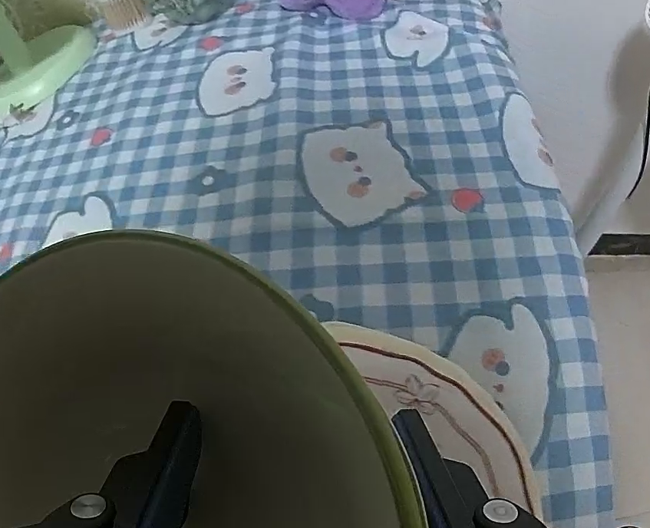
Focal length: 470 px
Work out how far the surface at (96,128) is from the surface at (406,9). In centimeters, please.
Roughly 33.3 cm.

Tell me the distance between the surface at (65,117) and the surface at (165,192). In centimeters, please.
That's roughly 19.6 cm.

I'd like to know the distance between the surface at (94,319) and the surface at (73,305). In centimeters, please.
I'd say 0.6 cm.

